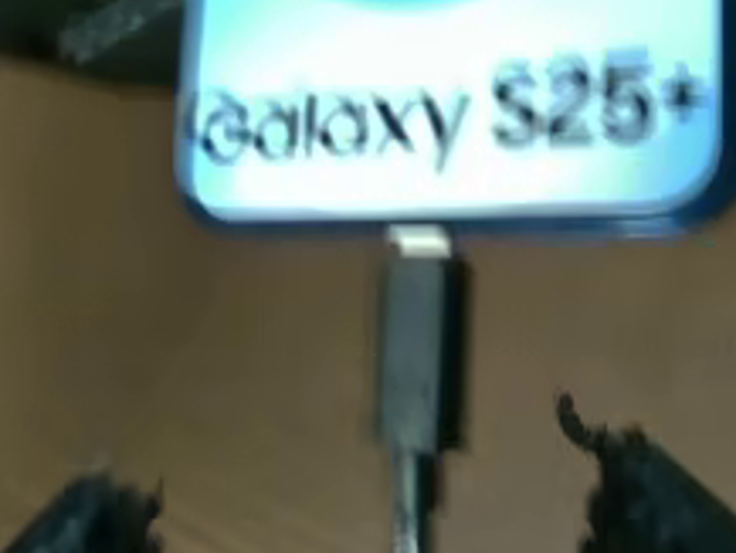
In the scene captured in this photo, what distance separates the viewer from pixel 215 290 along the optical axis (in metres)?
0.39

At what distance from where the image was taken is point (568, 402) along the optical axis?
311 millimetres

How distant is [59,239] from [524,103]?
35.8 centimetres

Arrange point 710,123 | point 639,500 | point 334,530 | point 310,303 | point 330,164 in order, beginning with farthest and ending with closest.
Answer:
point 310,303, point 334,530, point 330,164, point 710,123, point 639,500

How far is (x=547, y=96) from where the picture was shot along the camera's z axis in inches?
4.56

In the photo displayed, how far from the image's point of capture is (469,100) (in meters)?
0.12

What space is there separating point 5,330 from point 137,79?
29.4cm

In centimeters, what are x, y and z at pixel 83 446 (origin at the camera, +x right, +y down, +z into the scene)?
(-10.4, 6.1, 40.6)

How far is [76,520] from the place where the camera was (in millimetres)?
86

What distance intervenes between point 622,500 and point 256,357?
0.953 ft

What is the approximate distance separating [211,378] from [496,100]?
27.6cm

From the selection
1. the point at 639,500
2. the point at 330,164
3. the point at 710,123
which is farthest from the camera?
the point at 330,164

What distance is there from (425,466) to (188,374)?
10.66 inches

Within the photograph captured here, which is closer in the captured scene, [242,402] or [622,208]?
[622,208]

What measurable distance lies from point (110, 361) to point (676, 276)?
8.31 inches

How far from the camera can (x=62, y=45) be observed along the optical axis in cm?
17.1

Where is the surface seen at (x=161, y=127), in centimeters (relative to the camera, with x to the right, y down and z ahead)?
(-8.2, -5.9, 43.1)

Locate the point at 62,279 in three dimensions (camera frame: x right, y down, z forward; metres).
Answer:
(-0.122, 0.001, 0.436)

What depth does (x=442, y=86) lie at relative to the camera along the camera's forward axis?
0.401 ft

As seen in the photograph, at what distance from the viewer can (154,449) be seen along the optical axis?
0.39m

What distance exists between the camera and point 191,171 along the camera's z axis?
138 millimetres

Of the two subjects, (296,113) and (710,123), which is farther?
(296,113)
